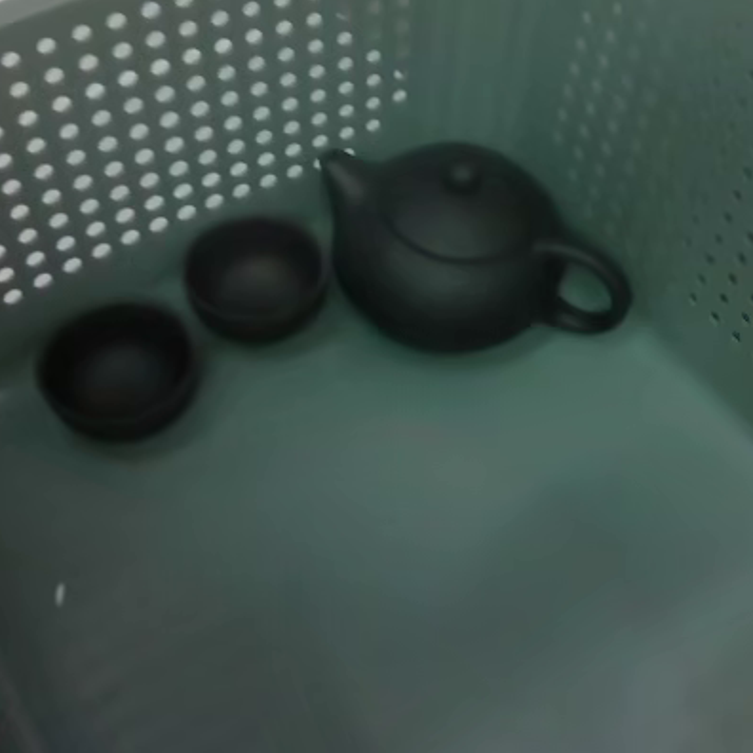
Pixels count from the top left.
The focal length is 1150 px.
**Question:** I'd like to know the width of the black teapot. Round it. Reply in plain English.
**Answer:** About 8 cm across.

**Question:** what is distance of the storage bin to the camera
Round it. Reply in plain English.
**Answer:** Around 37 cm.

**Question:** Camera distance of the black teapot? Round it. Reply in plain English.
**Answer:** Approximately 37 cm.

**Question:** Give an estimate of the distance between the storage bin seen at (x=662, y=533) and the black teapot seen at (x=455, y=250). Round it. Reply in plain English.
**Answer:** Roughly 11 cm.

